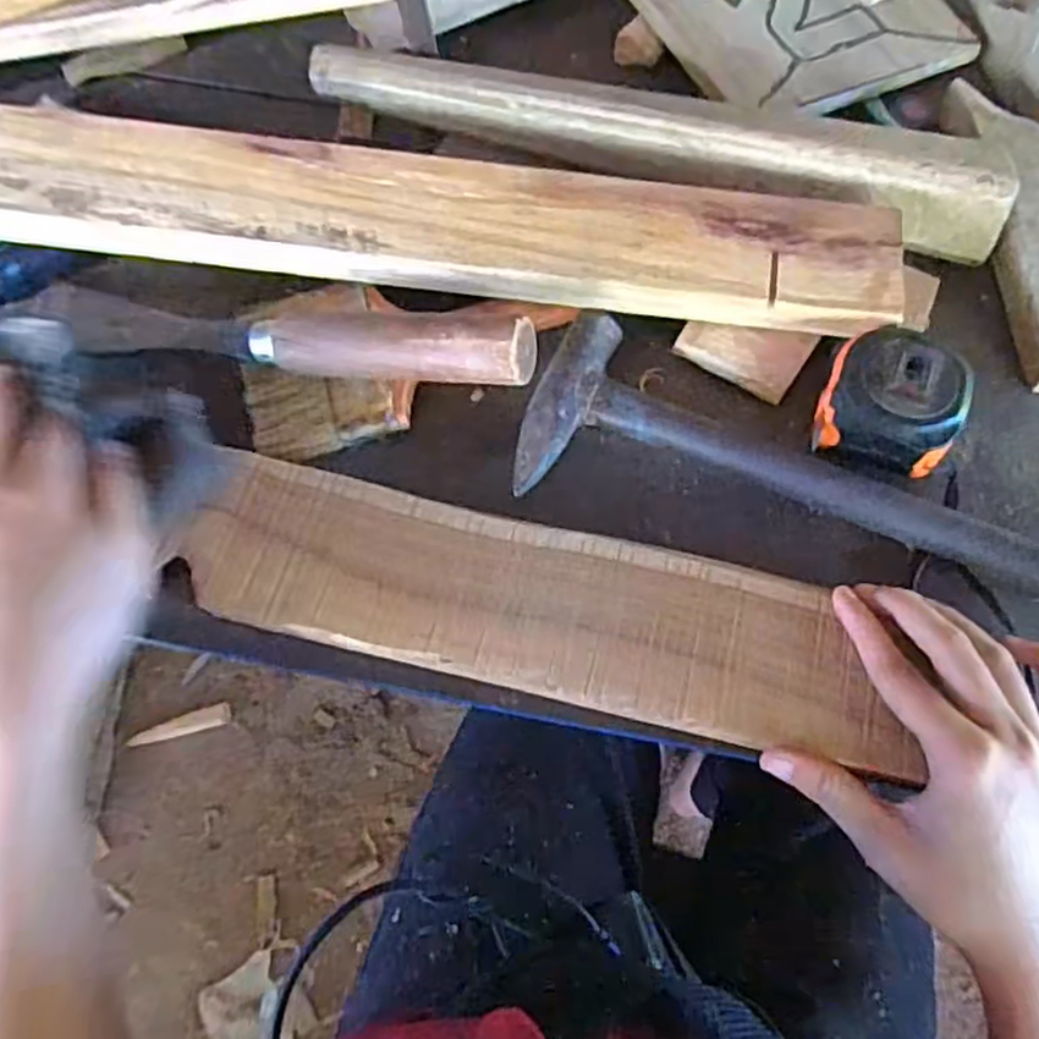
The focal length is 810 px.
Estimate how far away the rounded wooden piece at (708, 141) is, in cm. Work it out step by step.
Opposite edges: (320, 46), (1010, 217)
Real span ≈ 37.0 cm
Span in the image = √((1010 - 320)² + (217 - 46)²) = 711 px
Depth = focal length × real span / span in the image = 810 × 37.0 / 711 = 42.2 cm
